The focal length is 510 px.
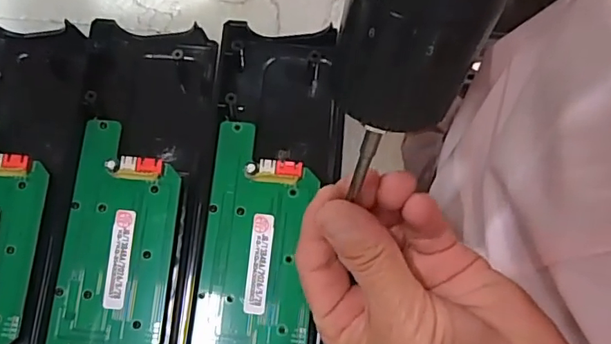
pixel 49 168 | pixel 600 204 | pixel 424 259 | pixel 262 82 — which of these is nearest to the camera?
pixel 600 204

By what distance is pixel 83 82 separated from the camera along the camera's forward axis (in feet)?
0.903

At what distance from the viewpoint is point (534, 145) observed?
19.6cm

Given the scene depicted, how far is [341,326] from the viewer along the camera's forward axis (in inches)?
8.00

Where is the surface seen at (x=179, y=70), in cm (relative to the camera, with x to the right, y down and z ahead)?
(-7.2, -5.6, 28.8)

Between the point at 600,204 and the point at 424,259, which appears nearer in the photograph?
the point at 600,204

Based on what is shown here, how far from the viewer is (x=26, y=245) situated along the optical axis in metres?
0.237

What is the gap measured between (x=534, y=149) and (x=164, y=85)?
7.40 inches

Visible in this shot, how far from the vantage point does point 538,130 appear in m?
0.194

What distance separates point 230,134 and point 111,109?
70 millimetres

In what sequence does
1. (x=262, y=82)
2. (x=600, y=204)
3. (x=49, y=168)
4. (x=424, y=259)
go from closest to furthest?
(x=600, y=204), (x=424, y=259), (x=49, y=168), (x=262, y=82)

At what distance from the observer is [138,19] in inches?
11.74

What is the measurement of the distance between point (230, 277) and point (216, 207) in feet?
0.117

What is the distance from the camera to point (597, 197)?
0.547 feet

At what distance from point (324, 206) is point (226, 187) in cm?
9.7

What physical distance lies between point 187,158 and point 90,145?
0.052 m

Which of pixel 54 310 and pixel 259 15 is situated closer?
pixel 54 310

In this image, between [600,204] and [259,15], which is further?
[259,15]

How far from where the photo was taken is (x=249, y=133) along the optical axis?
270 mm

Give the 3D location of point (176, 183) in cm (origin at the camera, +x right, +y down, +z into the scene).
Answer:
(-6.7, 0.6, 25.8)

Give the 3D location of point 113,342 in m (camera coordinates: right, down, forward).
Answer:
(-0.091, 0.081, 0.226)

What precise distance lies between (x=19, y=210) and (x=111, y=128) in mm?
63

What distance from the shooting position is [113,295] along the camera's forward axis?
0.765 feet
